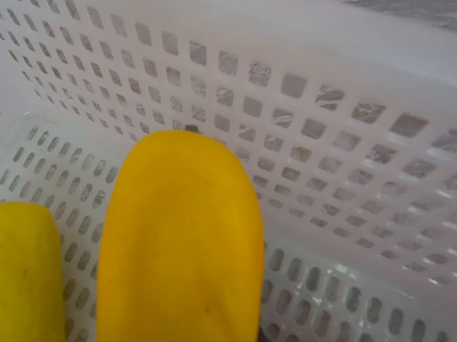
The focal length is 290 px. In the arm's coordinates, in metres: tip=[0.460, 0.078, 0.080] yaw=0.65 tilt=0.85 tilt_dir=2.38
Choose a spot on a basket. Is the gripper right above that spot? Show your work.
Basket: pixel (220, 16)
Going straight down, the gripper lands at: (207, 303)
Offset right in the picture ≈ 0.017 m
Offset up in the picture ≈ 0.077 m
Picture right, in the arm's axes = (cos(yaw), sin(yaw)) = (cos(0.65), sin(0.65)) = (0.796, 0.605)
Picture up, in the arm's axes = (-sin(yaw), cos(yaw)) = (-0.605, 0.796)
Move = offset right * picture right + offset up * picture up = 0.017 * (0.796, 0.605) + 0.077 * (-0.605, 0.796) = (-0.033, 0.072) m
New position = tip + move = (0.460, 0.078) + (-0.033, 0.072) = (0.427, 0.150) m
Length of the move = sqrt((-0.033)^2 + 0.072^2) = 0.079 m
Lined up (within 0.02 m)? 0.079 >= 0.02, so no
